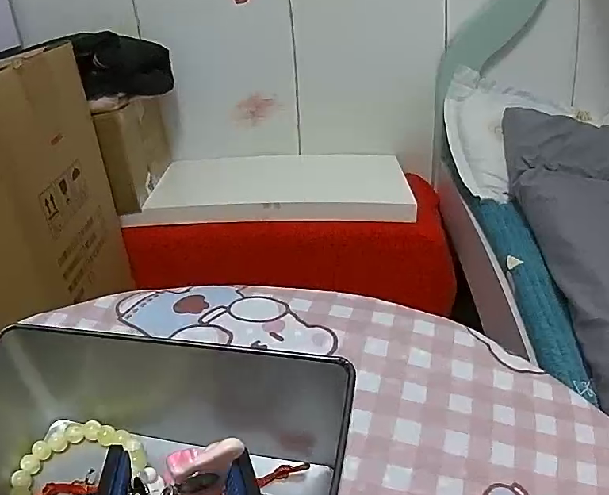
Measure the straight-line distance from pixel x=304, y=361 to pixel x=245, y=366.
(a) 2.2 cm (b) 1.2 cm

(a) 2.2 cm

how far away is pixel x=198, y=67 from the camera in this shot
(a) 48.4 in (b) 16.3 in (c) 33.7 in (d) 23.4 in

(a) 48.4 in

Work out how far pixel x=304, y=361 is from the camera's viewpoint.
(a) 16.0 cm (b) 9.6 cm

(a) 16.0 cm

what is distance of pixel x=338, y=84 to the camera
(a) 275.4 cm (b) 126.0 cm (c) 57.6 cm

(b) 126.0 cm

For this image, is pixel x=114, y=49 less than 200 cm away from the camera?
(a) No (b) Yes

(b) Yes

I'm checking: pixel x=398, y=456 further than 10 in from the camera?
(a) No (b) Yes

(a) No

